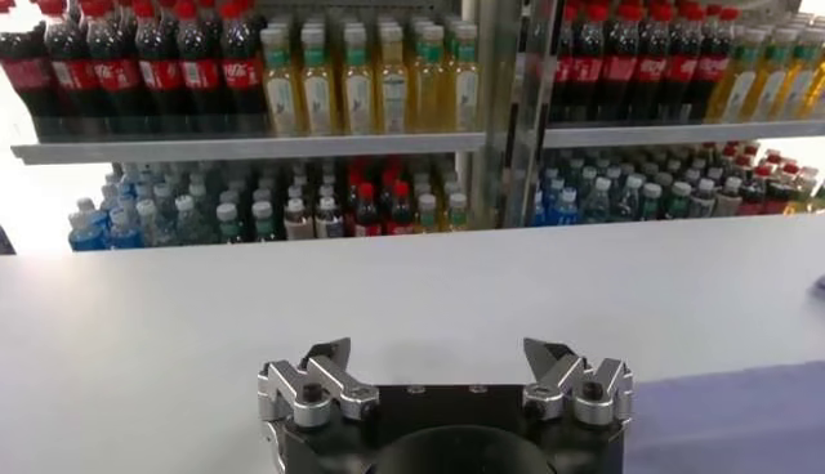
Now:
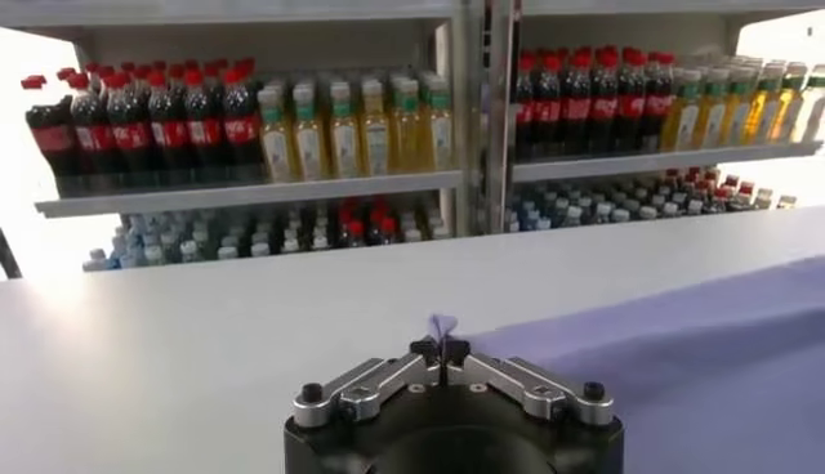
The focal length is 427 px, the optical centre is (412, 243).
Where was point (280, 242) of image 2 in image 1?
[283, 201]
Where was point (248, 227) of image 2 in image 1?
[249, 181]
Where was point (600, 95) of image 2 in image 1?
[647, 54]
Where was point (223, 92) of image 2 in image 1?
[221, 28]
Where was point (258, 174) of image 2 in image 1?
[260, 125]
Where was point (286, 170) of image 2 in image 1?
[292, 123]
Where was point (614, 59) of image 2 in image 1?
[667, 12]
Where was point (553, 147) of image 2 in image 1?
[588, 111]
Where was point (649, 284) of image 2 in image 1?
[737, 310]
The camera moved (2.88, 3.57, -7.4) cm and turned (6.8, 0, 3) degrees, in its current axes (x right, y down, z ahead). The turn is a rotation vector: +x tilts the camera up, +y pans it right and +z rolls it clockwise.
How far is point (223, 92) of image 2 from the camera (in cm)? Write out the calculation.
In image 1: (221, 28)
Lens distortion: small
With the camera's turn undone = (221, 28) rotated by (-6.8, 0, -3) degrees = (221, 98)
Shift in y = 98 - 92 = 6 px, too small to triangulate
Estimated depth ≈ 86.5 cm
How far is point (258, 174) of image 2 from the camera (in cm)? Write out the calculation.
In image 1: (260, 125)
Lens distortion: small
With the camera's turn undone = (260, 125) rotated by (-6.8, 0, -3) degrees = (259, 186)
Shift in y = 186 - 174 = 12 px
Pixels from centre = 186 - 243 = -57 px
Depth = (focal length * move down - pixels from centre * move ahead) / shift = (427 * 3.57 - (-57) * (-7.4)) / 12 = (1524.39 - 421.8) / 12 = 1102.59 / 12 = 91.9 cm
